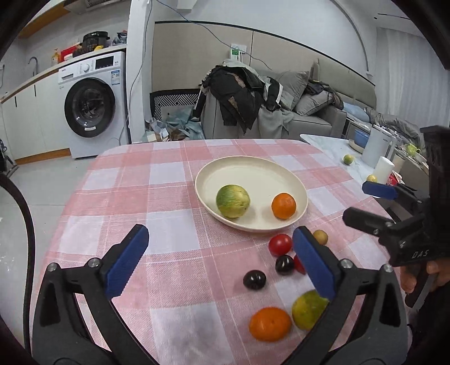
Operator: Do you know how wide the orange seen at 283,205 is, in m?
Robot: 0.039 m
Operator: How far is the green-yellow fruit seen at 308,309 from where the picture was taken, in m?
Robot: 0.109 m
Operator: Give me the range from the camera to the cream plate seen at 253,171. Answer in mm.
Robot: 351 mm
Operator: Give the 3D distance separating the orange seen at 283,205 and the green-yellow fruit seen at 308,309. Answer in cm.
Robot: 15.3 cm
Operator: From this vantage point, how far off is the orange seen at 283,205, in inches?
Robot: 9.4 in
